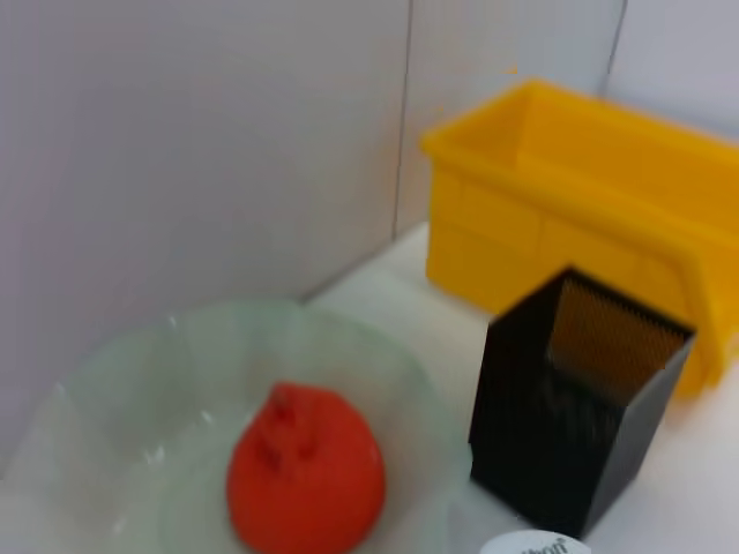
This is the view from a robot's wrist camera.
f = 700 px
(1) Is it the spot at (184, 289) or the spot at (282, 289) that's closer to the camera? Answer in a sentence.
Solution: It's the spot at (184, 289).
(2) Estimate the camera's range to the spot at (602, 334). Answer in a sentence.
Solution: Its depth is about 37.1 cm.
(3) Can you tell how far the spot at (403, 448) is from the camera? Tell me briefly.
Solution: Close to 36.4 cm.
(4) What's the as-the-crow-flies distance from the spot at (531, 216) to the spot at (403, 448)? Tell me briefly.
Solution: Around 16.9 cm, point to point.
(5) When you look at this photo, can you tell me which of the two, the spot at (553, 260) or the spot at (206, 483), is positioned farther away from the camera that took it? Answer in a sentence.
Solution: The more distant is the spot at (553, 260).
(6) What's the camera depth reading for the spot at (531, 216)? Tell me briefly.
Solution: Roughly 43.7 cm from the viewpoint.
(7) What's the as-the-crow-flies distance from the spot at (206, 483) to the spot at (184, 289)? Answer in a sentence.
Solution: I'd say 11.3 cm.
